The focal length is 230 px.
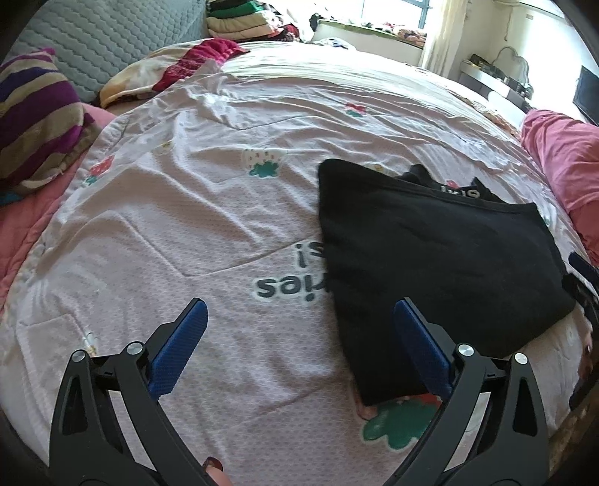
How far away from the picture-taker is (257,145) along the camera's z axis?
0.975 ft

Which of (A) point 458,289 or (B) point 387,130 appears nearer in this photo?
(A) point 458,289

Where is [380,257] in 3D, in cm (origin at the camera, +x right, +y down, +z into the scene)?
(6.6, 1.5, 17.9)

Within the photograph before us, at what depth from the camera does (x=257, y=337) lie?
0.151 m

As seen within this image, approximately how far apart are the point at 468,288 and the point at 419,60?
3.061 m

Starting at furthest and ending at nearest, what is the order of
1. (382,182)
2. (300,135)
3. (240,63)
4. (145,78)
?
(240,63), (145,78), (300,135), (382,182)

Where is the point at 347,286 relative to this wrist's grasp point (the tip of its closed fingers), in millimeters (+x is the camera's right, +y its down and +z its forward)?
(36, 0, 35)

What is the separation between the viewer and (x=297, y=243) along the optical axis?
0.205m

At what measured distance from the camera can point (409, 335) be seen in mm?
90

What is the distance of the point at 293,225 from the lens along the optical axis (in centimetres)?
21.7

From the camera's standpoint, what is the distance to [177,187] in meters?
0.222

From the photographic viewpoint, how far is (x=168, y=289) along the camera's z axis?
167mm

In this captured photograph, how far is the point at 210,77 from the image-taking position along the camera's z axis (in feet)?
1.359

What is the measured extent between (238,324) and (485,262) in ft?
0.815

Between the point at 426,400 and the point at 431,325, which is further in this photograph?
the point at 426,400

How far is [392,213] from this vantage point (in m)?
0.201

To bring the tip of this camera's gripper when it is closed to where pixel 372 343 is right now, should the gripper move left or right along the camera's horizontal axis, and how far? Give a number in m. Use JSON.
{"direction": "right", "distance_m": 0.049}

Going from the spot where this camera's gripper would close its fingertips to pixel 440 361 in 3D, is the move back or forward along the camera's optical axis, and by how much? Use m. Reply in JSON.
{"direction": "back", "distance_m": 0.068}

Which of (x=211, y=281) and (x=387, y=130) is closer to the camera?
(x=211, y=281)

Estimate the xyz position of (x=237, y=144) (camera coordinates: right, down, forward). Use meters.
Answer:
(-0.087, -0.134, 0.298)

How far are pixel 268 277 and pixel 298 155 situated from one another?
0.169 m

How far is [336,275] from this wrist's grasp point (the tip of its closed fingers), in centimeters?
5.0

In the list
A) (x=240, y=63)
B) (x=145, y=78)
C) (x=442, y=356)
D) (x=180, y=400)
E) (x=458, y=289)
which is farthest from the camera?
(x=240, y=63)

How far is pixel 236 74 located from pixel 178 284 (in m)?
0.662

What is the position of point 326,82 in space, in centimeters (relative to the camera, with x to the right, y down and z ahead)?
(6.6, -38.4, 47.0)

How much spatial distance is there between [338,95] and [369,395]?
1.777 ft

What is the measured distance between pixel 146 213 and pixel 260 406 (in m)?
0.214
